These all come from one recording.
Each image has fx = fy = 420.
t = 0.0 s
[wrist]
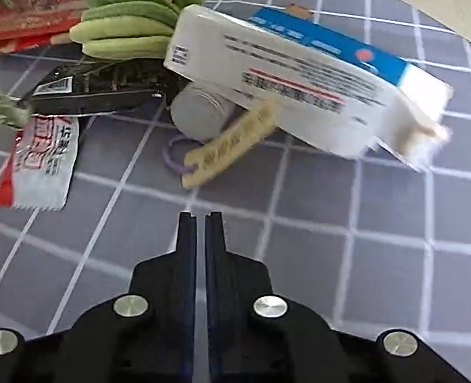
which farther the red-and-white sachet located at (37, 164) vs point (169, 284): The red-and-white sachet located at (37, 164).
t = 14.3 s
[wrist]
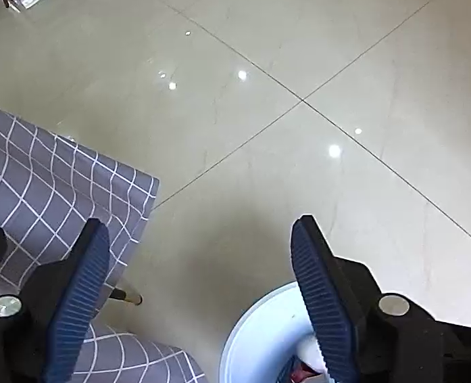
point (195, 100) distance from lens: 117.6 cm.
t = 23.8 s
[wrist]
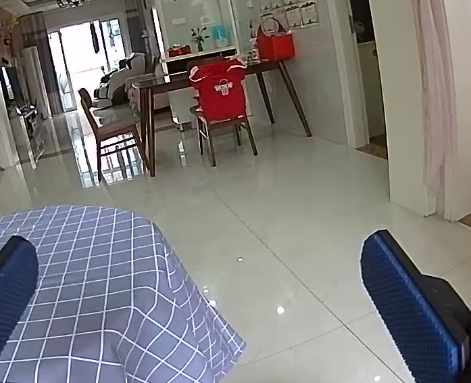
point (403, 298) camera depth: 9.9 cm.
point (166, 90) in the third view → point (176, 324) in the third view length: 286.3 cm.
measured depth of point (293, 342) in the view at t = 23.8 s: 128.3 cm.
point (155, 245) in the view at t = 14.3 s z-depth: 94.2 cm.
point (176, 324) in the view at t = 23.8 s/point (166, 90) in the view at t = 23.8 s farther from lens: Point (166, 90) in the view at t = 23.8 s.
